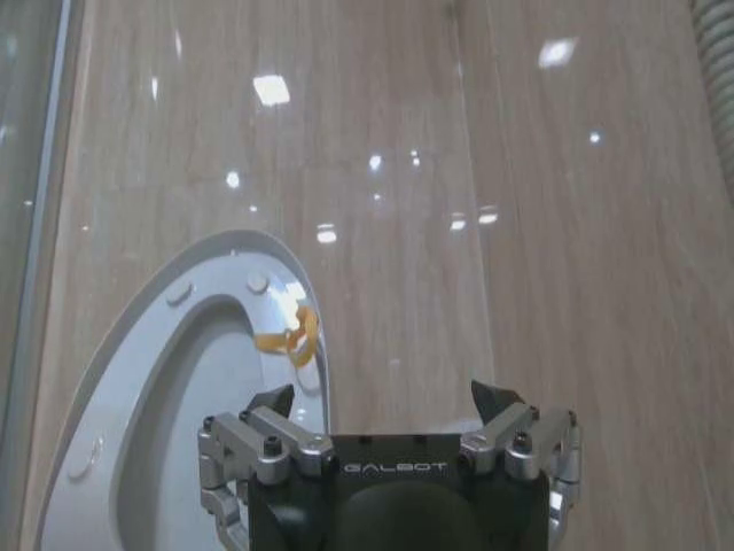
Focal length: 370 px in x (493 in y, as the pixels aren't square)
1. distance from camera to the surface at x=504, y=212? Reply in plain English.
Looks like 62.2 centimetres.
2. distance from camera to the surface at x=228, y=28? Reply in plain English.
Looks like 99.4 centimetres.
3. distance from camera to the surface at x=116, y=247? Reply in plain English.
Looks like 90.0 centimetres.
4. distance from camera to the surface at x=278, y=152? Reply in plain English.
Looks like 93.2 centimetres.
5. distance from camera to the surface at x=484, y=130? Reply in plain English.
Looks like 72.4 centimetres.
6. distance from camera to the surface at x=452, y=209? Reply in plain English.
Looks like 84.3 centimetres.
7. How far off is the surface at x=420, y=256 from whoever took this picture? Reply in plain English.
82.7 centimetres.
